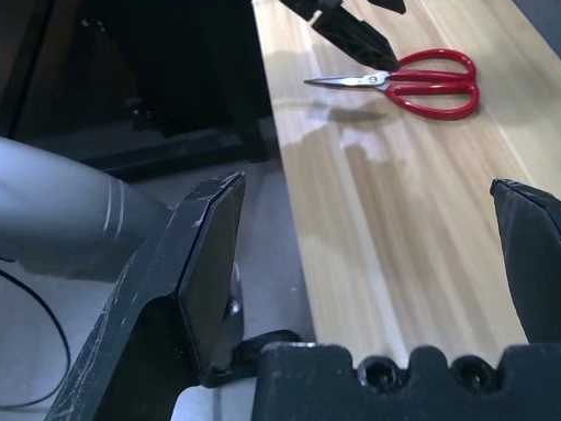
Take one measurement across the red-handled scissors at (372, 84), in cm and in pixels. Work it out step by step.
True span ≈ 15.9 cm
Edges: (310, 84), (475, 84)
Span in the image = 475 − 310 = 165 px
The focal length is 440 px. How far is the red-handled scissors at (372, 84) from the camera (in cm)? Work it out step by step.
Depth = focal length × true span / span in the image = 440 × 15.9 / 165 = 42.4 cm
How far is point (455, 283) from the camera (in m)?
0.305
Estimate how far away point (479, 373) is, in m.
0.060
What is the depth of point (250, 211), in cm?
109.2
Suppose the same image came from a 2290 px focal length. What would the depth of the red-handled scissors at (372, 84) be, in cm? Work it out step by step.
Depth = focal length × true span / span in the image = 2290 × 15.9 / 165 = 220.7 cm
